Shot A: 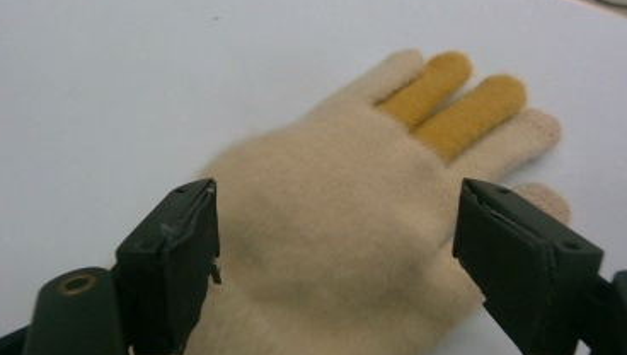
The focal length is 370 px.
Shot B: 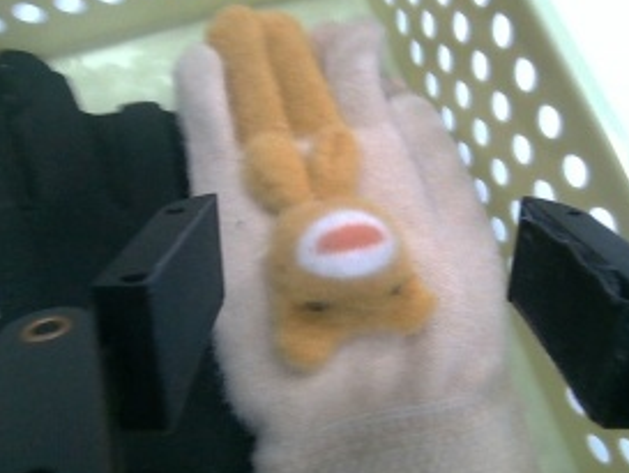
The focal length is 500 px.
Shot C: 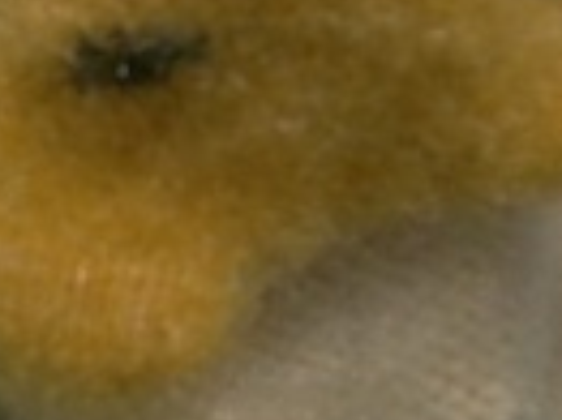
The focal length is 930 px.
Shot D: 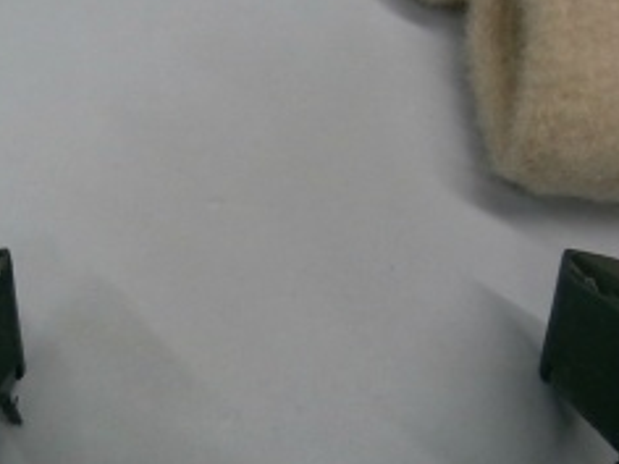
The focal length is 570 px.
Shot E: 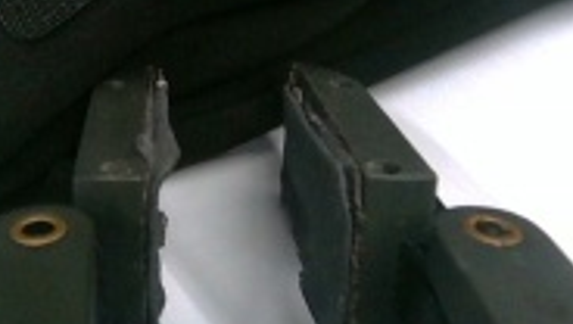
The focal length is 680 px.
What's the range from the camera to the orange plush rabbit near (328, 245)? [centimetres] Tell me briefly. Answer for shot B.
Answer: I'd estimate 14.1 cm.
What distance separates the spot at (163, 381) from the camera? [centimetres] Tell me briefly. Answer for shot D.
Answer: 9.7 cm.
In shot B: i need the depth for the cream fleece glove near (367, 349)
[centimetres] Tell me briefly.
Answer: The depth is 14.0 cm.
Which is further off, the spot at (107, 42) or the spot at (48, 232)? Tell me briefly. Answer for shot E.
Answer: Farther: the spot at (107, 42)
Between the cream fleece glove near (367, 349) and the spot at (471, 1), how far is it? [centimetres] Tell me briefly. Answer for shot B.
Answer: Around 10.7 cm.
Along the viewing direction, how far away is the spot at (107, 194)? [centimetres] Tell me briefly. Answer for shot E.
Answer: About 7.1 cm.
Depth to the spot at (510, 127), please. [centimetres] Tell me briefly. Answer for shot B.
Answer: Maybe 14.7 cm.
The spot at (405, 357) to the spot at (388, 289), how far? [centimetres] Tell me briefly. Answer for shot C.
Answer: roughly 0.5 cm
